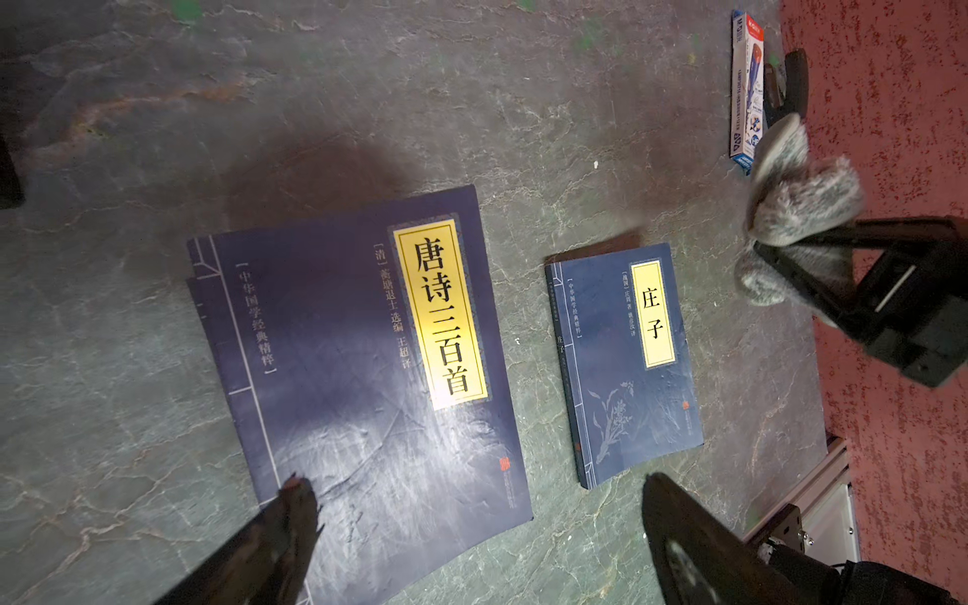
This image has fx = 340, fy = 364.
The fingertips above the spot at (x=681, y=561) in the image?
Yes.
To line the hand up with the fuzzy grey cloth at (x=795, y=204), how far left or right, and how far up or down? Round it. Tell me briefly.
Go 0.20 metres right and 0.04 metres up.
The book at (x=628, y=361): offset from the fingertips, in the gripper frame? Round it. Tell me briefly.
Shift 0.14 metres right, 0.10 metres down and 0.20 metres forward.
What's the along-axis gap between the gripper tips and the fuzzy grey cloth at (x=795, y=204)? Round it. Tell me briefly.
0.15 metres forward.
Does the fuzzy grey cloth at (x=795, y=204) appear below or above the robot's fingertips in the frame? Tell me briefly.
In the frame, the fuzzy grey cloth at (x=795, y=204) is above the robot's fingertips.
